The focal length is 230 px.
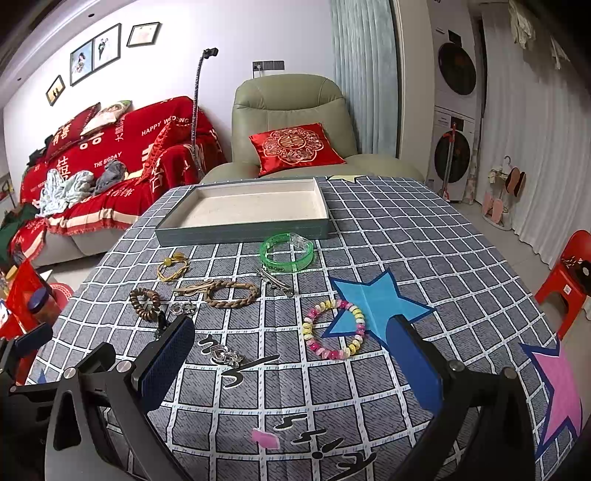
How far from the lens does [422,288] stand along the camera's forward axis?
9.86 inches

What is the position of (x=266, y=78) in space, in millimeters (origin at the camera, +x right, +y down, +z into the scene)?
(-145, -1121, 1152)

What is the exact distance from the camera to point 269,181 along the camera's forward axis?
50.3 cm

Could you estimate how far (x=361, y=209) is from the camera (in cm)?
42.9

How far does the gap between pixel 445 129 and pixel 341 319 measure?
1.952 metres

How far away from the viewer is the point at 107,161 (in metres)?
1.250

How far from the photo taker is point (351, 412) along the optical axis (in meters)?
0.144

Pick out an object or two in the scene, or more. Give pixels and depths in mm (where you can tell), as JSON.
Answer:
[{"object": "pastel bead bracelet", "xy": [334, 330]}, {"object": "green bangle", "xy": [288, 254]}, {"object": "grey tray", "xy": [243, 231], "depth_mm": 338}, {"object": "blue star", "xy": [376, 300], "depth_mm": 243}, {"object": "silver clip", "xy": [276, 282], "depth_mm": 271}]

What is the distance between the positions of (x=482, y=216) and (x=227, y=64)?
2642 millimetres

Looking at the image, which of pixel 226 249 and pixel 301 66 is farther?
pixel 301 66

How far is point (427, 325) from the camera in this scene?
20.5 cm

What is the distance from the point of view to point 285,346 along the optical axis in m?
0.203

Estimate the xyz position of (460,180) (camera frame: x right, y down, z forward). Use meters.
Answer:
(1.624, -0.681, 1.623)

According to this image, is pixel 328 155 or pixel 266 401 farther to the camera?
pixel 328 155

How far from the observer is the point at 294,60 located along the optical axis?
4.503 ft

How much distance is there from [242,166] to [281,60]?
1207 millimetres

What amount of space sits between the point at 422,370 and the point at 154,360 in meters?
0.101

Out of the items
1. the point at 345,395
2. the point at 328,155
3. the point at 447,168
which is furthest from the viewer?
the point at 447,168
